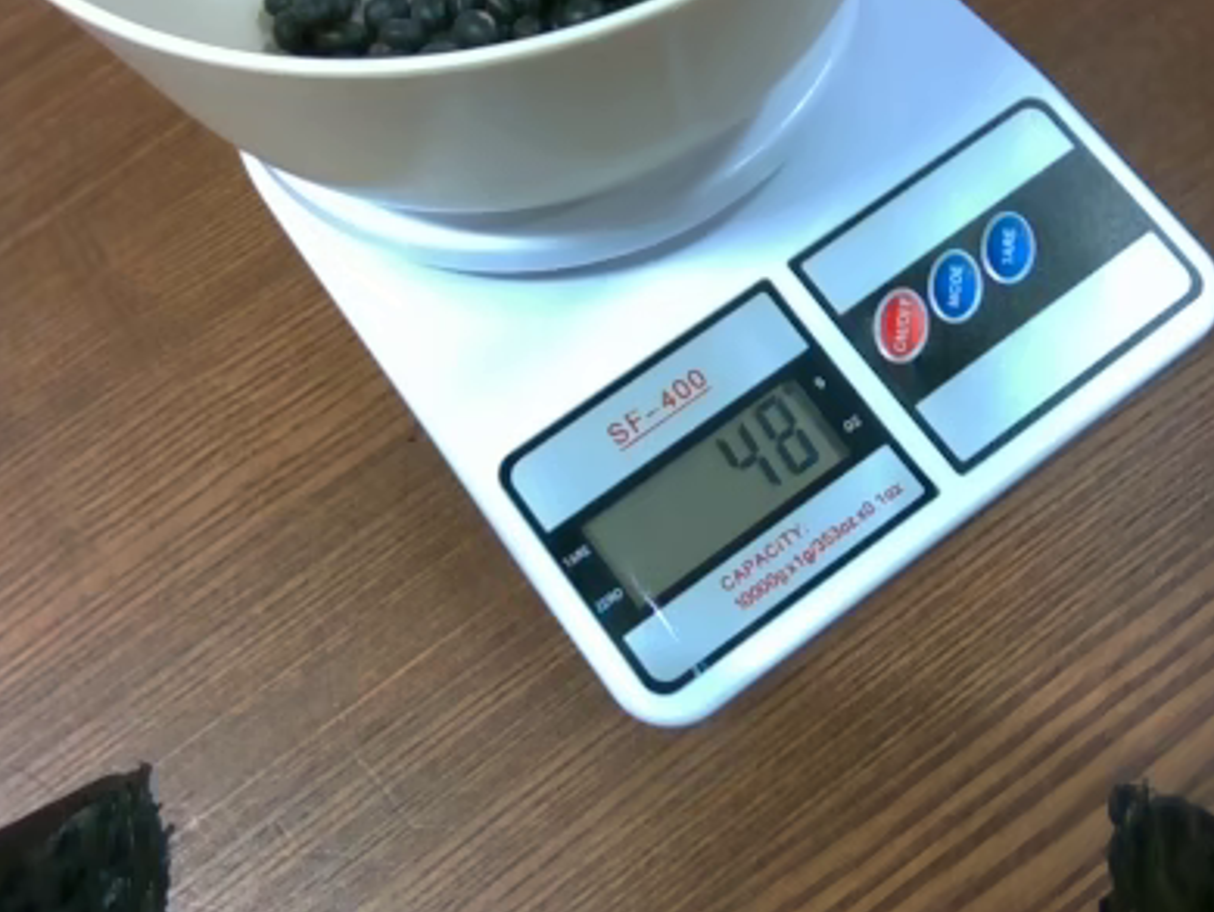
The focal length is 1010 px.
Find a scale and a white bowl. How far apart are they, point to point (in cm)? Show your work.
Scale: pixel (736, 368), depth ~ 20.2 cm
White bowl: pixel (508, 126), depth ~ 14.4 cm
Gap across the image ~ 4.6 cm
Depth gap = 20.2 - 14.4 = 5.8 cm
Straight-line distance = sqrt(gap across the image**2 + depth gap**2) = sqrt(4.6**2 + 5.8**2) = 7.4 cm
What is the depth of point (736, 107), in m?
0.169
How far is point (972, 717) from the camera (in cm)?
20.0
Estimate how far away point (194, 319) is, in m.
0.241
